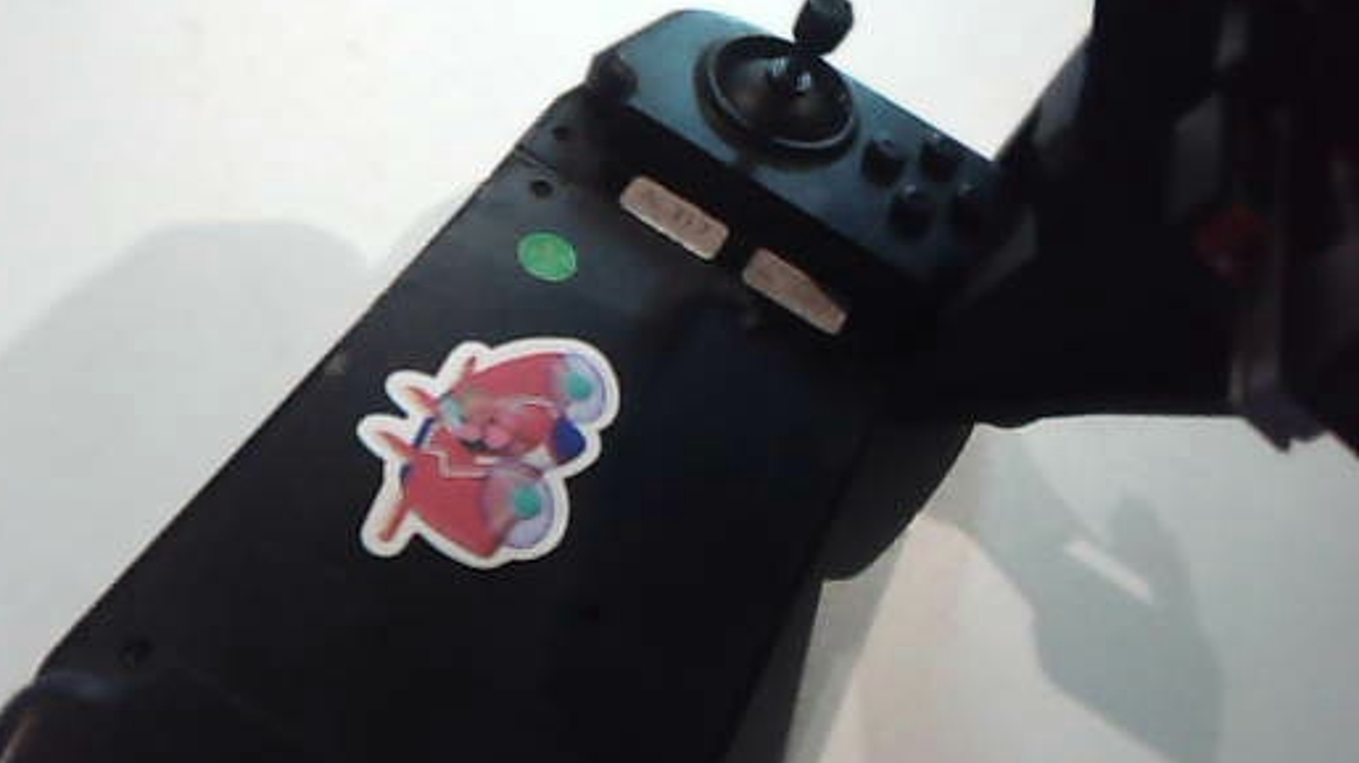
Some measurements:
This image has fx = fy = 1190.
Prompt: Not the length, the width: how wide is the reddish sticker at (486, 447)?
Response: approximately 33 millimeters

